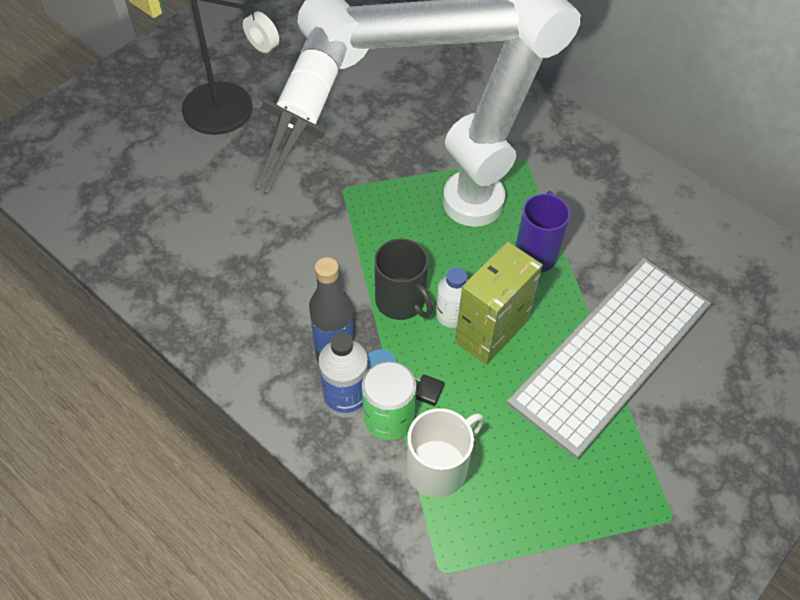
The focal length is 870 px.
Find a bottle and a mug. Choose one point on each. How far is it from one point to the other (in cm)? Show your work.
Bottle: pixel (450, 296), depth ≈ 129.5 cm
Mug: pixel (440, 449), depth ≈ 124.3 cm
Difference in the image plane ≈ 22.1 cm
Depth difference = 129.5 - 124.3 = 5.2 cm
Distance = sqrt(difference in the image plane^2 + depth difference^2) = sqrt(22.1^2 + 5.2^2) = 22.7 cm
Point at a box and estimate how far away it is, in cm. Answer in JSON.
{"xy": [496, 302], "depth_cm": 120.1}
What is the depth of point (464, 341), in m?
1.320
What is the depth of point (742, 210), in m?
1.498
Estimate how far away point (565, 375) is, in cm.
129.7
